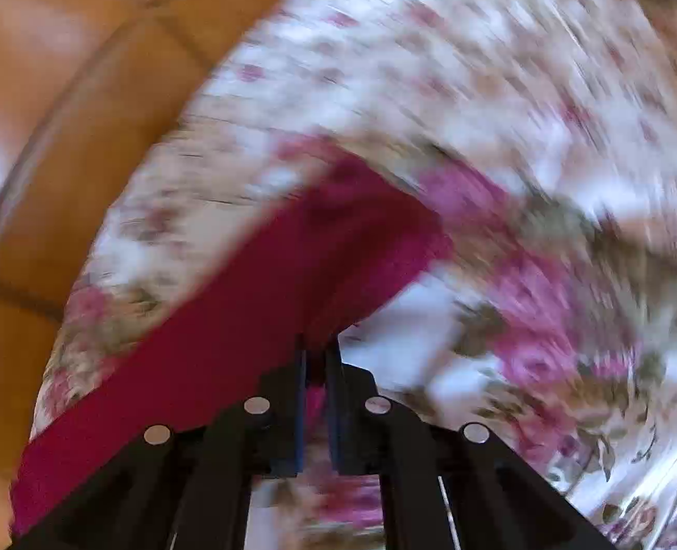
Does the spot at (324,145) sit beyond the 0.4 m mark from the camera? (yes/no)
no

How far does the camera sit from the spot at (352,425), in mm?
76 mm

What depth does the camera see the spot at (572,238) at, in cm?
11.1 cm

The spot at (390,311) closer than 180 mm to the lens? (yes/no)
yes

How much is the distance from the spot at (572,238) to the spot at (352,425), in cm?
11.7 cm

